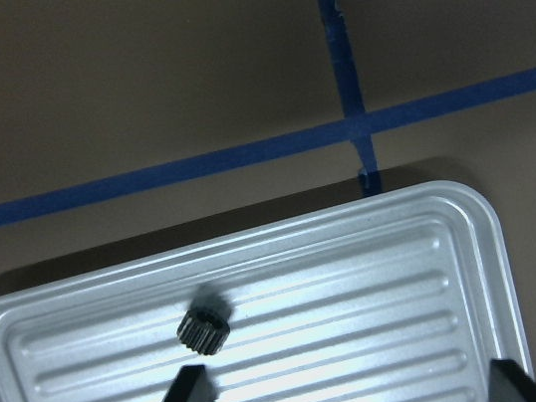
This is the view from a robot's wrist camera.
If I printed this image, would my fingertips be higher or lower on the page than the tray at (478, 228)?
lower

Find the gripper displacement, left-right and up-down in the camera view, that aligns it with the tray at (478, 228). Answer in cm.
right: 6.5 centimetres, up: 4.3 centimetres

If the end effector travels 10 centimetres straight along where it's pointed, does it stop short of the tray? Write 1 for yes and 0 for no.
0

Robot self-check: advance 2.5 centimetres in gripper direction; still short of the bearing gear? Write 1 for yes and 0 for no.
1

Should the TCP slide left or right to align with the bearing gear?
left

